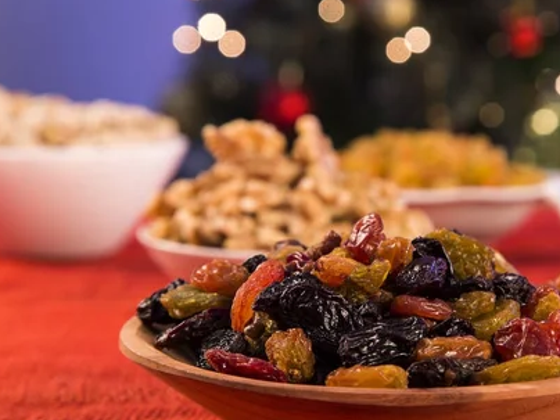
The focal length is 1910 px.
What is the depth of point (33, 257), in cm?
94.3
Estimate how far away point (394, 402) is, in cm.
50.8
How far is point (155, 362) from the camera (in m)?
0.537
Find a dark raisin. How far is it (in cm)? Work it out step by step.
Location: (445, 372)
Edge pixels: (408, 377), (495, 363)
Span in pixels = √((495 - 408)² + (377 - 363)²) = 88 px
Real span ≈ 2.4 cm
Depth = focal length × real span / span in pixels = 1910 × 2.4 / 88 = 52.1 cm
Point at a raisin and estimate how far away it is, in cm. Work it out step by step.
Location: (308, 311)
Edge pixels: (266, 289), (350, 331)
Span in pixels = √((350 - 266)² + (331 - 289)²) = 94 px
Real span ≈ 2.6 cm
Depth = focal length × real span / span in pixels = 1910 × 2.6 / 94 = 52.8 cm
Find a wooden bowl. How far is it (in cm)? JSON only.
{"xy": [398, 413], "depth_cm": 51.3}
